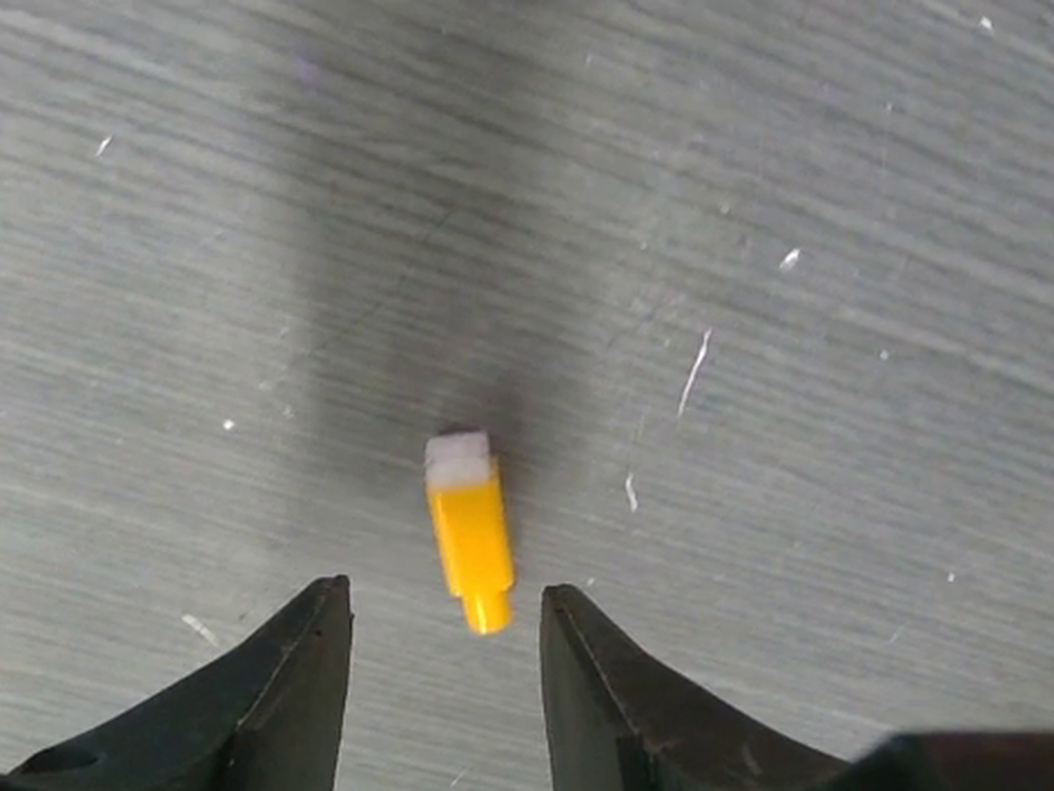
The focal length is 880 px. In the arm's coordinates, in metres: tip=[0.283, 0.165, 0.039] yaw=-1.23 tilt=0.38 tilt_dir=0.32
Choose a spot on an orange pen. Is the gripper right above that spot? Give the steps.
Orange pen: pixel (460, 464)
Spot straight below the gripper: (443, 548)
Gap right in the image ≈ 0.003 m
Gap up in the image ≈ 0.015 m
Image right, in the arm's axes = (cos(yaw), sin(yaw)) = (cos(-1.23), sin(-1.23)) = (0.334, -0.942)
Image up, in the arm's axes = (-sin(yaw), cos(yaw)) = (0.942, 0.334)
Move = gap right × image right + gap up × image up = 0.003 × (0.334, -0.942) + 0.015 × (0.942, 0.334) = (0.015, 0.002) m
New position = tip + move = (0.283, 0.165) + (0.015, 0.002) = (0.298, 0.167) m
Length of the move = √(0.015² + 0.002²) = 0.015 m
Lined up (within 0.02 m)? 0.015 < 0.02, so yes
